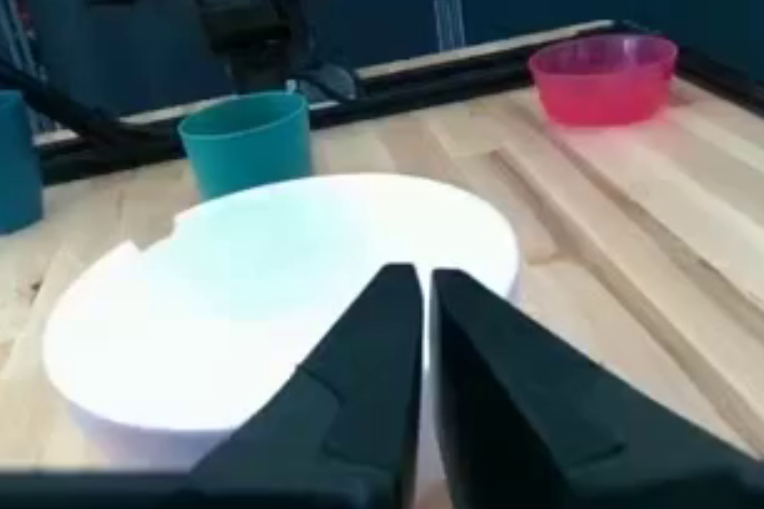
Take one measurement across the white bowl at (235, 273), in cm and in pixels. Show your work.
Actual span ~ 17.4 cm
Opposite edges: (70, 400), (465, 192)
Apparent span = sqrt((465 - 70)**2 + (400 - 192)**2) = 446 px
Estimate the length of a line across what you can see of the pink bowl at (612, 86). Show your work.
Actual span ~ 10.7 cm
Opposite edges: (535, 81), (670, 81)
Apparent span = 670 - 535 = 135 px
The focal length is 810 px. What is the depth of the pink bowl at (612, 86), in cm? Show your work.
Depth = focal length * actual span / apparent span = 810 * 10.7 / 135 = 64.2 cm
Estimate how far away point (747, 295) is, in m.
0.405
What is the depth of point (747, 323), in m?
0.386
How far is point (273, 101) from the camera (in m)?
0.534
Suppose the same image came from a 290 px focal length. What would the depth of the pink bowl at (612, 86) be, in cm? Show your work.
Depth = focal length * actual span / apparent span = 290 * 10.7 / 135 = 23.0 cm
